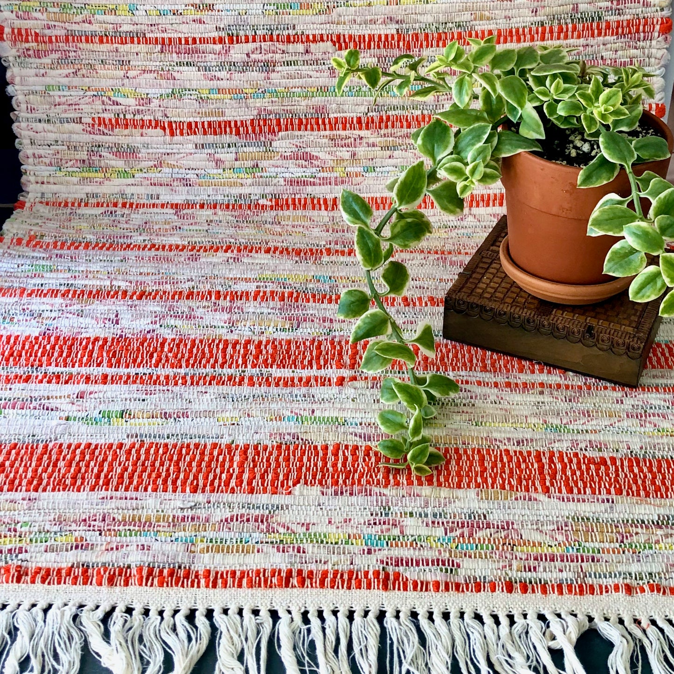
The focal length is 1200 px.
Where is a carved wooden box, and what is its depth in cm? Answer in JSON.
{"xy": [548, 323], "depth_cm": 103.0}
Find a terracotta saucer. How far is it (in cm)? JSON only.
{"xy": [559, 288], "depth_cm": 102.2}
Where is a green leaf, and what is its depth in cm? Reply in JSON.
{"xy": [462, 116], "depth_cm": 96.4}
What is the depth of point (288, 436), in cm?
100.4
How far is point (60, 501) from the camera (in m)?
0.954
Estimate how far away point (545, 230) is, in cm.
100.0
